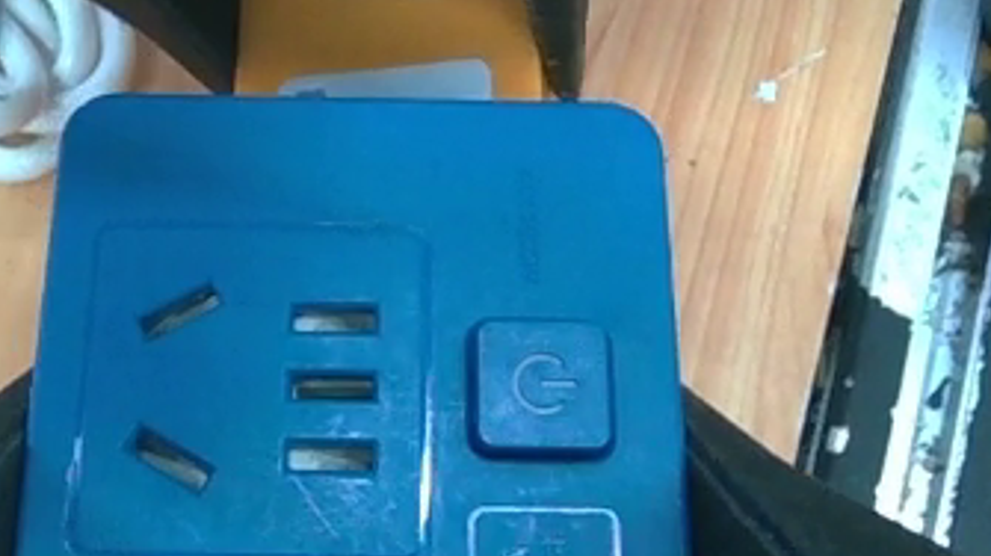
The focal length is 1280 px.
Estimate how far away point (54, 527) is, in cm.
11.0
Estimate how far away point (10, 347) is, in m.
0.235
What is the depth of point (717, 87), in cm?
23.2
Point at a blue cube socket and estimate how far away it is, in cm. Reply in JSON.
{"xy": [353, 519], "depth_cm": 11.0}
